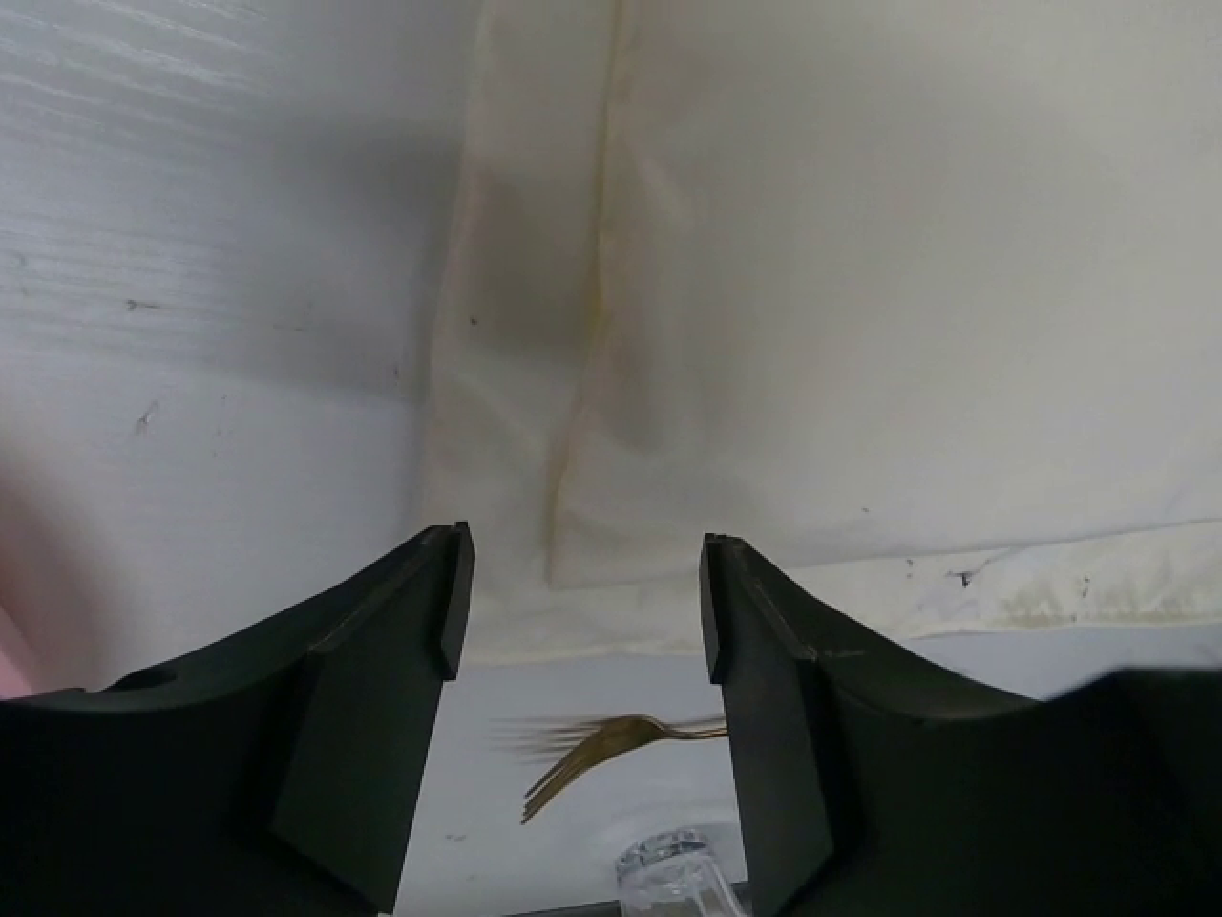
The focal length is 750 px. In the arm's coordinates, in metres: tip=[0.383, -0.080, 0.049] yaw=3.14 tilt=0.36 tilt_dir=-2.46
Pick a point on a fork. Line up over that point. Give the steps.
Fork: at (592, 740)
Where the gripper would land: (550, 464)
Offset right in the image ≈ 0.011 m
Offset up in the image ≈ -0.134 m
Image right, in the arm's axes = (cos(yaw), sin(yaw)) = (cos(3.14), sin(3.14)) = (-1.000, 0.002)
Image up, in the arm's axes = (-sin(yaw), cos(yaw)) = (-0.002, -1.000)
Move = offset right × image right + offset up × image up = 0.011 × (-1.000, 0.002) + (-0.134) × (-0.002, -1.000) = (-0.011, 0.134) m
Target = tip + move = (0.383, -0.080) + (-0.011, 0.134) = (0.372, 0.054) m
Length of the move = √((-0.011)² + 0.134²) = 0.134 m
Lined up to begin with (within 0.02 m)? 0.134 ≥ 0.02, so no
